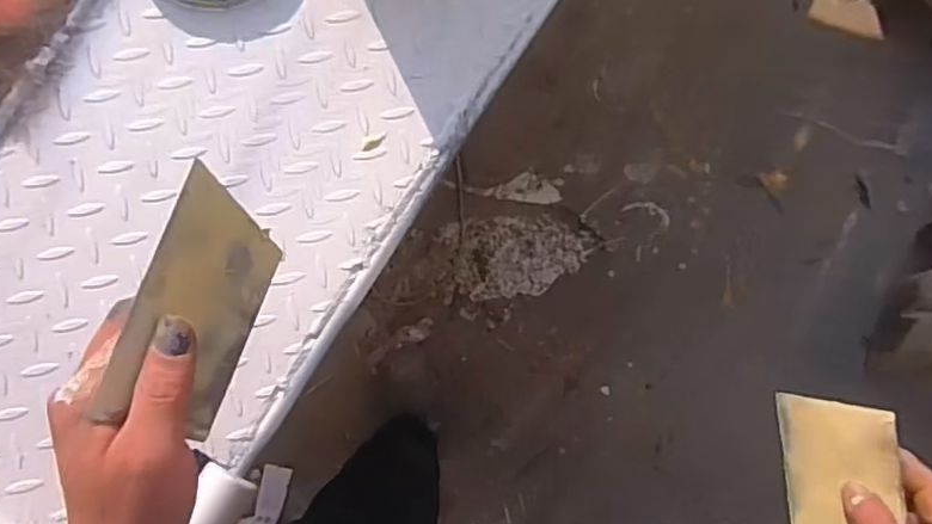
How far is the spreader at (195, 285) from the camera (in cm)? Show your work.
Endpoints: (206, 167), (96, 423)
Physical size ≈ 14.4 cm
Size in pixels = √((206 − 96)² + (423 − 167)²) = 279 px
Focal length ≈ 710 px
Distance = focal length × physical size ÷ size in pixels = 710 × 14.4 ÷ 279 = 36.6 cm
